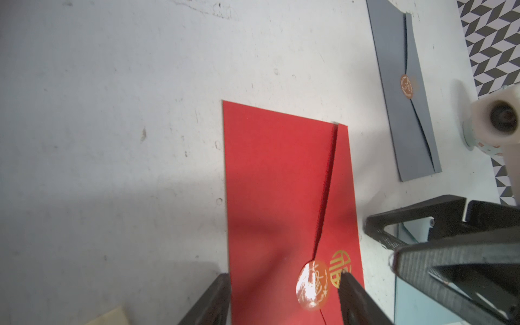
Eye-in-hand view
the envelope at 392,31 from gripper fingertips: 316 mm.
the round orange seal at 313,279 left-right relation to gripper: Right.
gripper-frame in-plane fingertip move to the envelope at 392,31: 157 mm right, 139 mm up.
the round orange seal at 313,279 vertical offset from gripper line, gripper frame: 34 mm down.
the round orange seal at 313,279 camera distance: 130 mm.
